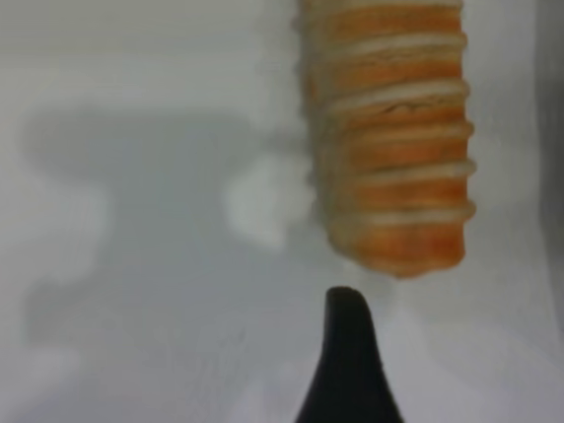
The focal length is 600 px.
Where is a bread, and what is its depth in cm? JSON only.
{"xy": [387, 92], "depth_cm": 23.4}
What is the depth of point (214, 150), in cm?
26.3
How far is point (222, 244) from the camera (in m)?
0.26
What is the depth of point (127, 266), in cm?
25.6
